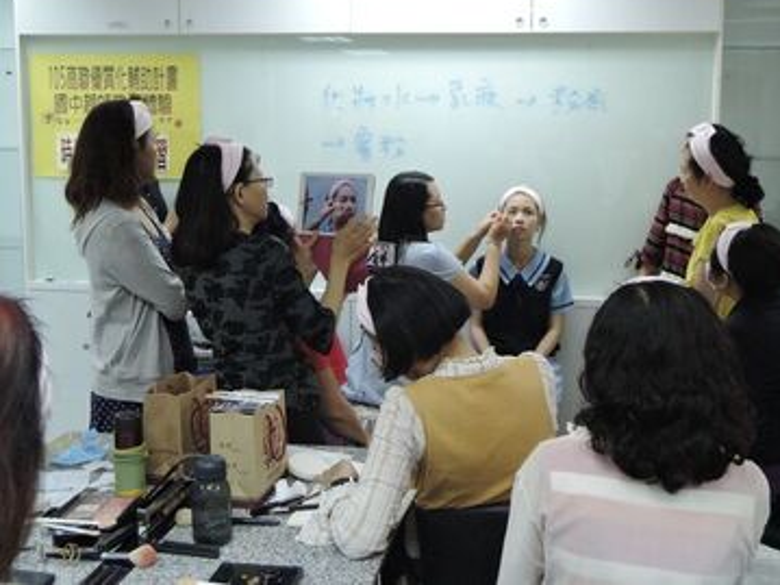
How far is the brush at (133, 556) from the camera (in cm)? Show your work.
Edge pixels: (59, 556), (158, 556)
Actual size across the view ≈ 16.9 cm
Size in pixels = 158 − 59 = 99 px
Focal length ≈ 1000 px
Depth = focal length × actual size ÷ size in pixels = 1000 × 16.9 ÷ 99 = 170.7 cm
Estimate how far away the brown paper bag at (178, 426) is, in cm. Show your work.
Edge pixels: (169, 376), (164, 474)
Actual size across the view ≈ 21.2 cm
Size in pixels = √((169 − 164)² + (474 − 376)²) = 98 px
Depth = focal length × actual size ÷ size in pixels = 1000 × 21.2 ÷ 98 = 216.3 cm
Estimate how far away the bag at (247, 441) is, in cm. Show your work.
Edge pixels: (247, 390), (247, 505)
Actual size across the view ≈ 23.8 cm
Size in pixels = 505 − 390 = 115 px
Depth = focal length × actual size ÷ size in pixels = 1000 × 23.8 ÷ 115 = 207.0 cm
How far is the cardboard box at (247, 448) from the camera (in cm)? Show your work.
Edge pixels: (248, 390), (249, 506)
Actual size across the view ≈ 24.0 cm
Size in pixels = √((249 − 248)² + (506 − 390)²) = 116 px
Depth = focal length × actual size ÷ size in pixels = 1000 × 24.0 ÷ 116 = 206.9 cm
